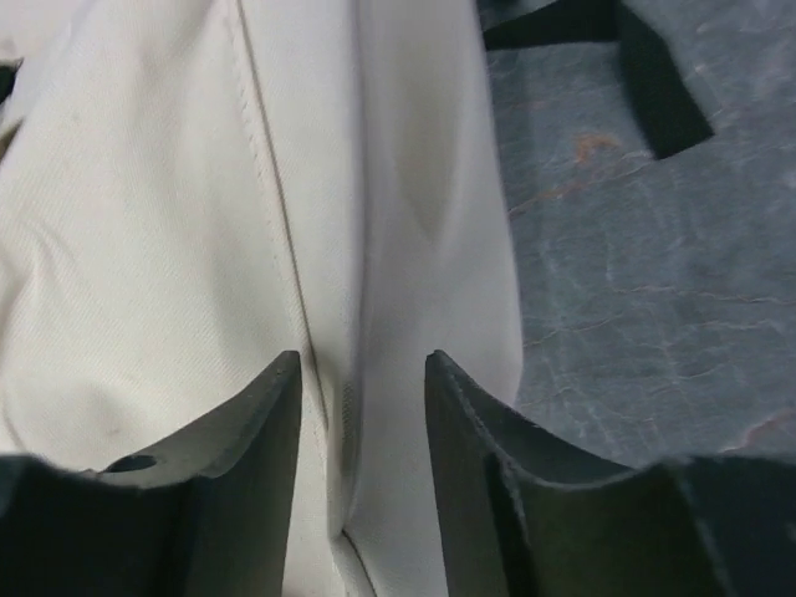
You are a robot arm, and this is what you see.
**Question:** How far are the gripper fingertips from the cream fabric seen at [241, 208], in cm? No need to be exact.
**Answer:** 5 cm

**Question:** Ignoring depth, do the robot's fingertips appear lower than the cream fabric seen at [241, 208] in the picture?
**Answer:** yes

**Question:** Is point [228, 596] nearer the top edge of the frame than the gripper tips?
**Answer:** no

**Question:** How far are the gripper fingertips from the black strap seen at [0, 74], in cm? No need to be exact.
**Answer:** 25 cm

